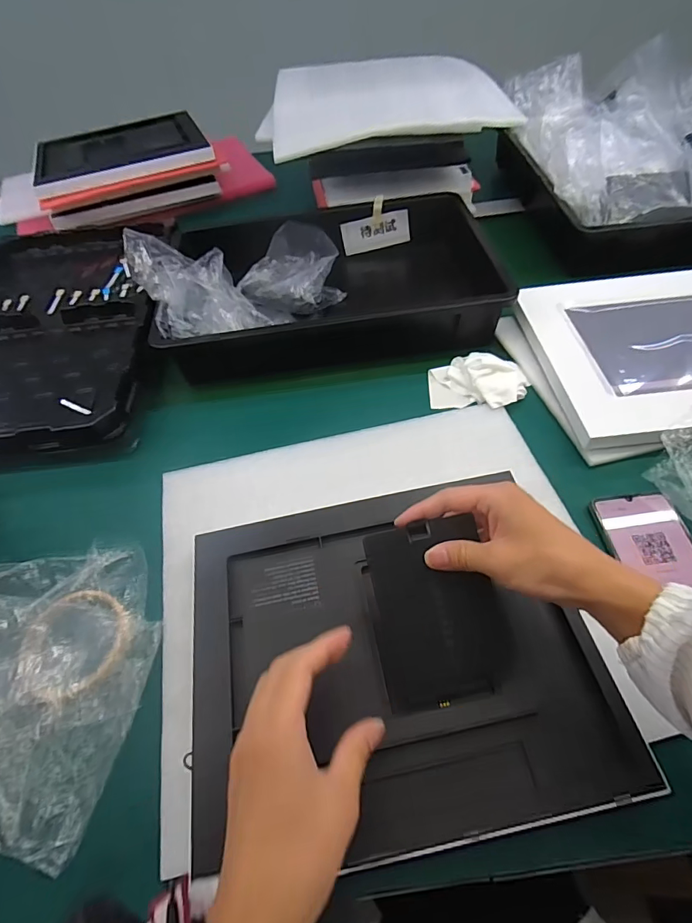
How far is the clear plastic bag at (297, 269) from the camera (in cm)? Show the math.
Edges: (241, 292), (344, 292)
Real size ≈ 14.4 cm
Apparent size = 344 - 241 = 103 px
Focal length ≈ 450 px
Depth = focal length · real size / apparent size = 450 · 14.4 / 103 = 62.9 cm
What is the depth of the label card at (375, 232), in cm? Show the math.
Edges: (342, 240), (409, 224)
Real size ≈ 11.1 cm
Apparent size = √((409 - 342)² + (240 - 224)²) = 69 px
Depth = focal length · real size / apparent size = 450 · 11.1 / 69 = 72.4 cm
